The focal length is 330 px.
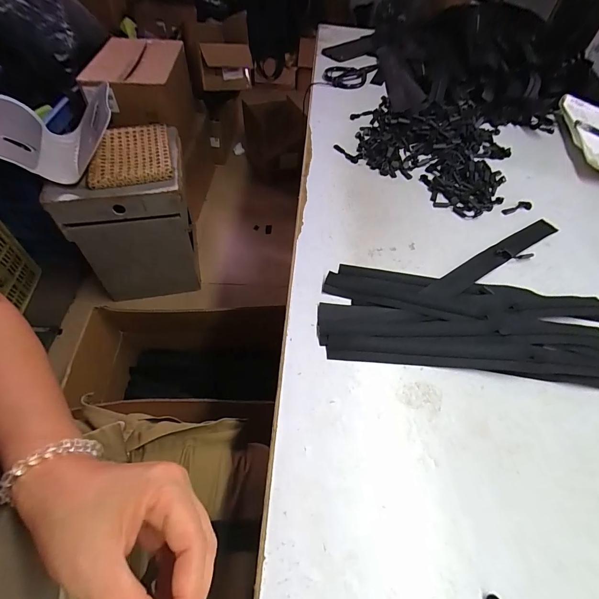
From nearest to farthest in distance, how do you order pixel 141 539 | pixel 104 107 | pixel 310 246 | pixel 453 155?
1. pixel 141 539
2. pixel 310 246
3. pixel 453 155
4. pixel 104 107

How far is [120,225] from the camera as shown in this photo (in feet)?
3.38

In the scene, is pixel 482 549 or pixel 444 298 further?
pixel 444 298

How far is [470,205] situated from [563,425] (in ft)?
1.14

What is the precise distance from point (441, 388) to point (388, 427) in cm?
7.8

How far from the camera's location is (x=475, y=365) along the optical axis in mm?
377

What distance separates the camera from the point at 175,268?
118.9 centimetres

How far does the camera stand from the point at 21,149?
947 millimetres

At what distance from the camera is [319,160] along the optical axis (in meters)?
0.59

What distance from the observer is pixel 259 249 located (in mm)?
1673

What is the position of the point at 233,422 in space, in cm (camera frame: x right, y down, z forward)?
(-9.1, 16.9, 46.0)

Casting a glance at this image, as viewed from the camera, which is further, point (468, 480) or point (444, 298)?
point (444, 298)

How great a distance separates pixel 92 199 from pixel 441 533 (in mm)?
1086

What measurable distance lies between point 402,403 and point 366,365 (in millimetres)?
54

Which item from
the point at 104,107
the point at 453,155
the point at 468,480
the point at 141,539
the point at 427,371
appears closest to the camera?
the point at 141,539

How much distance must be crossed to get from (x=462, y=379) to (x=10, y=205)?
142.0 centimetres

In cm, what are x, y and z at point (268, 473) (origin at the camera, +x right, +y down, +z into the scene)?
(-2.8, 16.0, 30.7)

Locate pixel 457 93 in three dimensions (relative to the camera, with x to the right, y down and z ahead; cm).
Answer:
(34.1, -44.6, 72.3)

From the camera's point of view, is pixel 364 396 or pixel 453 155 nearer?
pixel 364 396

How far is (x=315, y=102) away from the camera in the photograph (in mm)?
716

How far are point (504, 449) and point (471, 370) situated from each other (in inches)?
3.28

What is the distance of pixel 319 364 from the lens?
1.218 ft

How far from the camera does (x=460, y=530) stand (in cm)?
28.6
